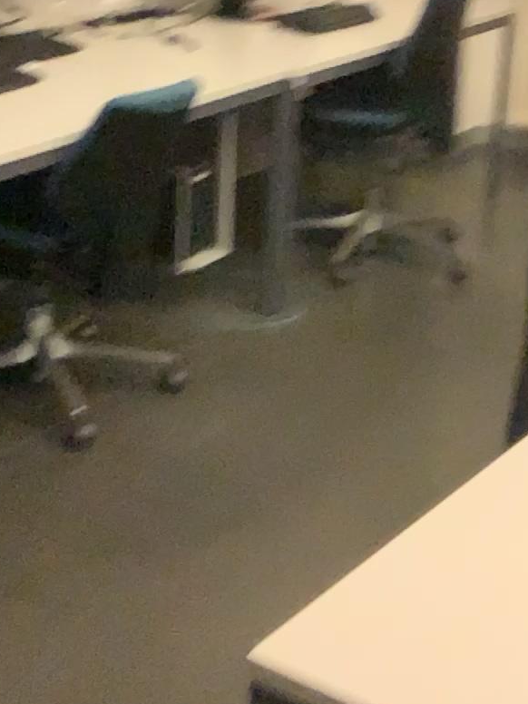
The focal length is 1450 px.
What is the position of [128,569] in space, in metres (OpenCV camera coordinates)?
(-0.27, 0.42, 2.91)

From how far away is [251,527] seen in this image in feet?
10.1

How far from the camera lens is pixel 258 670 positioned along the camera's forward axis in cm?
136

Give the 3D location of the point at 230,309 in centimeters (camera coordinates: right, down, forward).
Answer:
(-10, -12, 423)

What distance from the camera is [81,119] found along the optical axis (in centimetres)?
316

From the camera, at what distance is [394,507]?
3.23 m

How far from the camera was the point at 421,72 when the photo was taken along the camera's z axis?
4.42 metres

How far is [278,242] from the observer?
4722 mm

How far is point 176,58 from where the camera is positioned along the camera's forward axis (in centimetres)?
393

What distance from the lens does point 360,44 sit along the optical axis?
173 inches

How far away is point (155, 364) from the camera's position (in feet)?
12.6

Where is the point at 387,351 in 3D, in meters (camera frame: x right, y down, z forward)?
(0.34, -0.01, 4.04)
